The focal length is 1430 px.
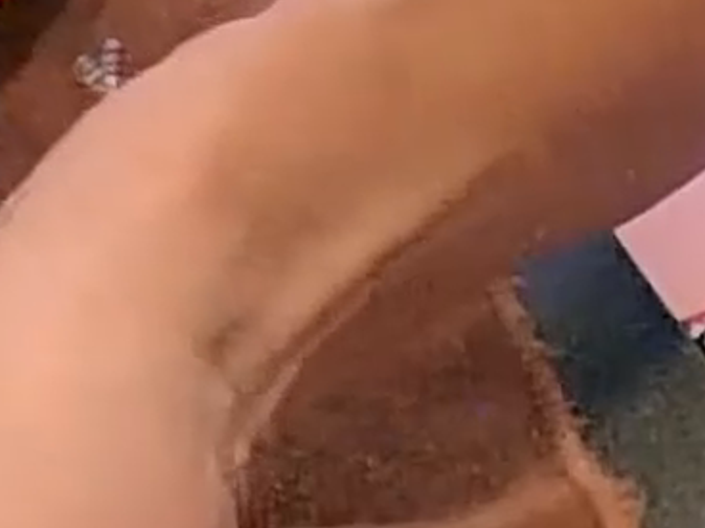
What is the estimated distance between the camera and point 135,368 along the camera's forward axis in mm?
150

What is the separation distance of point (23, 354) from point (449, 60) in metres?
0.09

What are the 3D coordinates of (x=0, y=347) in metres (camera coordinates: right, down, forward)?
(-0.034, 0.008, 0.146)

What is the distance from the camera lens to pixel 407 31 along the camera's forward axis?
20.0 centimetres

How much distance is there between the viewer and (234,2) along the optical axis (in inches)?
15.73

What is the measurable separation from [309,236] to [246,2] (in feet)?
0.74

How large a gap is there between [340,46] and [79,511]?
0.266 ft

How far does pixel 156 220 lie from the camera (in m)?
0.16

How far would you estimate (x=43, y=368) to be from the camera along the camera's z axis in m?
0.14

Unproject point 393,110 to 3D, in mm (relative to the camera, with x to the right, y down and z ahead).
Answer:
(6, -21, 198)

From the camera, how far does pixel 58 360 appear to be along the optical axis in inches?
5.76

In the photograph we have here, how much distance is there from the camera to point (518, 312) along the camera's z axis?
29.0 centimetres

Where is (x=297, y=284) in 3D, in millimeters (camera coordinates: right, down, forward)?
(-7, 3, 180)

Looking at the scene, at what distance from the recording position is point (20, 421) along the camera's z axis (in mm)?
139

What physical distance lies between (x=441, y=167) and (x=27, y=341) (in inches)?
2.97

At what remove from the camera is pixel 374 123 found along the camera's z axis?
19.6cm

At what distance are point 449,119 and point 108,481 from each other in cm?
8.8
